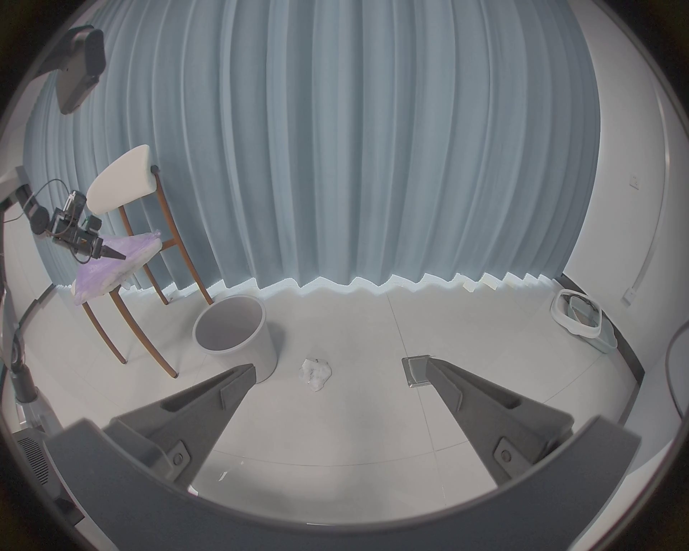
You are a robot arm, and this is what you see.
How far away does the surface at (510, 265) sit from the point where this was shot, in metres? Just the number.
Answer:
0.885
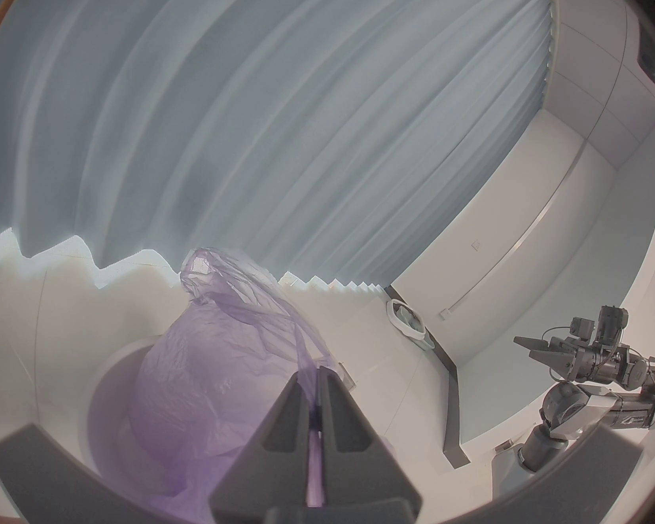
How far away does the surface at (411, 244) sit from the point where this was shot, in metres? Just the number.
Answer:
1.506
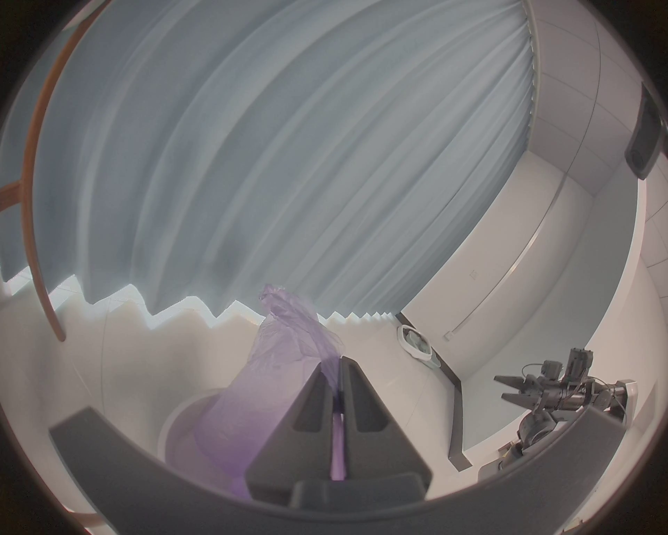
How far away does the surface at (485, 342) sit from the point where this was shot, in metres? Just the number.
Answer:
1.398
